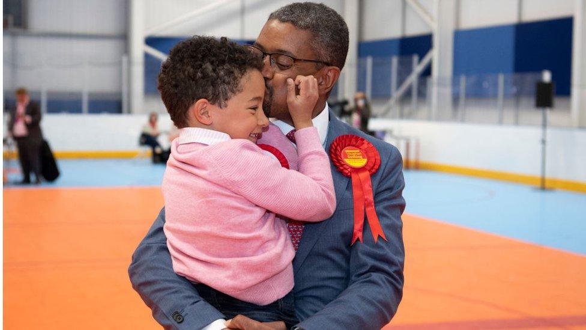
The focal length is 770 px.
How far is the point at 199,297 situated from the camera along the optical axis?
1.73m

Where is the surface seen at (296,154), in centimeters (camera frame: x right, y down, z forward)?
(1, -3, 191)

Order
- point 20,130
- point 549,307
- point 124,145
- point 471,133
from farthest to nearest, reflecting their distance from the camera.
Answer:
point 124,145, point 471,133, point 20,130, point 549,307

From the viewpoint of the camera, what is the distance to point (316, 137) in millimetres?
1810

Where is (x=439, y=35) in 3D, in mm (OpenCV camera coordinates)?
(3716, -3296, 19609)

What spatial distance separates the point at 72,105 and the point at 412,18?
939cm

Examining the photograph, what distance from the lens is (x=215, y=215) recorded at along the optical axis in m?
1.67

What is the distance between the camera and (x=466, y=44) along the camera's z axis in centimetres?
1886

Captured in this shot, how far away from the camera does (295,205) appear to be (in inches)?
65.3

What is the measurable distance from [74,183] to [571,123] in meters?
9.28

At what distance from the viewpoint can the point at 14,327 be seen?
4793 mm

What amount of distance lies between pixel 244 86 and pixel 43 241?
6.30 metres

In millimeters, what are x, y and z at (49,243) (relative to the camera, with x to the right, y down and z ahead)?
(-2336, 749, 7402)

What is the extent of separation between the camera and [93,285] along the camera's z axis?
19.1 feet

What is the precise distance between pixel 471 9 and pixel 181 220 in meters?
18.3

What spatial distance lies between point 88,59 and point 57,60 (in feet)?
4.02

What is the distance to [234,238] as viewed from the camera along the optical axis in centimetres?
166

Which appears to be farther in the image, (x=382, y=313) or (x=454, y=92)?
(x=454, y=92)

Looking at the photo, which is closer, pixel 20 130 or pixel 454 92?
pixel 20 130

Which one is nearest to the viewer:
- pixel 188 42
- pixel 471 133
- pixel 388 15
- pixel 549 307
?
pixel 188 42

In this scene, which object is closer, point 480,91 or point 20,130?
point 20,130

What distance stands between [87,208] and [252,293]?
28.0 feet

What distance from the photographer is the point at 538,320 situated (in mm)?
5023
